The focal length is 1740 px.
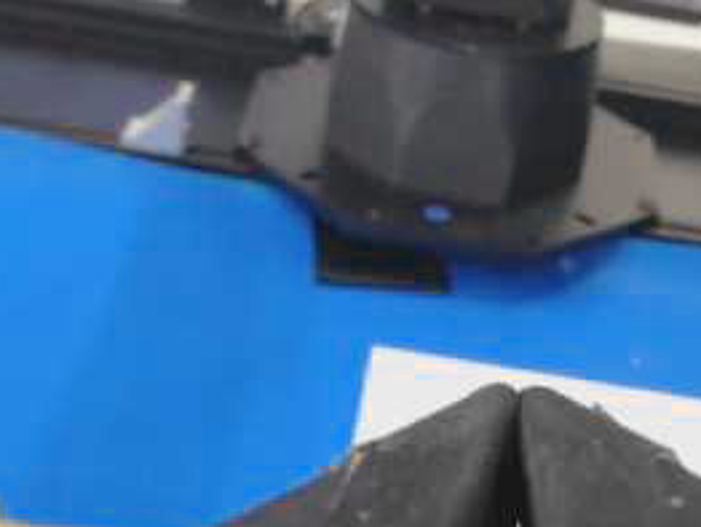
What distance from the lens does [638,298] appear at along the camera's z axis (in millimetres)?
756

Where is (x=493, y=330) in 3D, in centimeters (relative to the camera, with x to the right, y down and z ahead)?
(5.9, 2.8, 71.8)

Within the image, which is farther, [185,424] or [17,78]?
[17,78]

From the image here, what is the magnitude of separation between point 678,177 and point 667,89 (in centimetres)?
7.8

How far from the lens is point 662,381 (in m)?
0.70

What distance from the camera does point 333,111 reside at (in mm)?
794

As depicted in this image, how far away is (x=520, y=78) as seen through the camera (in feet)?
2.41

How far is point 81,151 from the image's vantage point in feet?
2.69

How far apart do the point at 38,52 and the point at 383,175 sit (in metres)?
0.24

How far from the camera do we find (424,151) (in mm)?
756

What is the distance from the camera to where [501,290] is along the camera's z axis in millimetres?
750

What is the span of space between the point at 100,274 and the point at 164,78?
0.21 m

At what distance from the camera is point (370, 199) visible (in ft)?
2.51

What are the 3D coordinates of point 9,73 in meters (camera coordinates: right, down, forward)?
(-0.168, -0.093, 0.891)

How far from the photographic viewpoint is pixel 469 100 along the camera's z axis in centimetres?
73.8

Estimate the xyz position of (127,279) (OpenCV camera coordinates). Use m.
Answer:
(-0.090, 0.007, 0.721)

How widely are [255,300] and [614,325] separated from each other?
5.97 inches

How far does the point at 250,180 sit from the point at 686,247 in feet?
0.67

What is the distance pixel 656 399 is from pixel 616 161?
0.608 feet

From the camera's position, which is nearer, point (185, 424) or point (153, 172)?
point (185, 424)

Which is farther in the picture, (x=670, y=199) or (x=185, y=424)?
(x=670, y=199)
